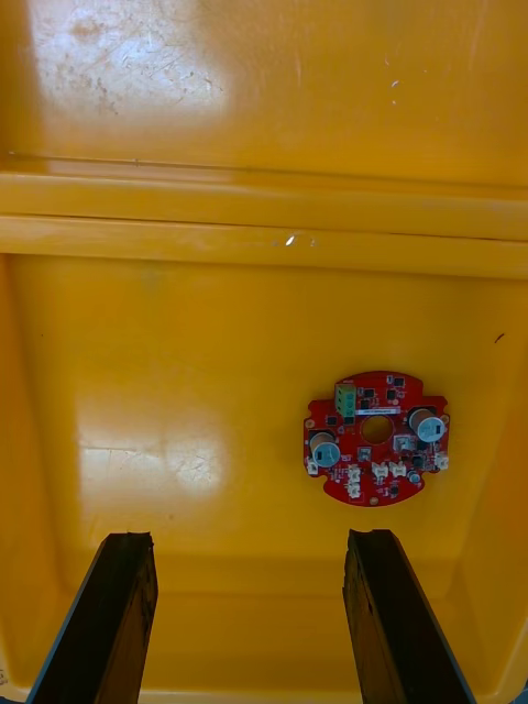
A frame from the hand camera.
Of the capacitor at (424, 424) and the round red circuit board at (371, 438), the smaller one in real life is the capacitor.
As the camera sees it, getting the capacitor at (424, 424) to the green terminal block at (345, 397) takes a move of 5 centimeters to the left, 2 centimeters up and 0 centimeters forward.
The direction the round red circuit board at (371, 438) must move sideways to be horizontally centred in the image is left.
